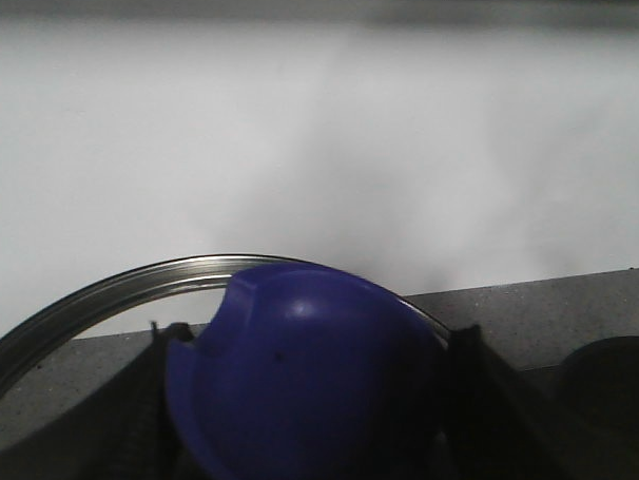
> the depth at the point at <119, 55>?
30.4 centimeters
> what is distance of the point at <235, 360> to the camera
10.9 centimeters
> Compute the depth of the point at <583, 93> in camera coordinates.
40.8 centimeters
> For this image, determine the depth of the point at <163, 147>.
34.6 centimeters
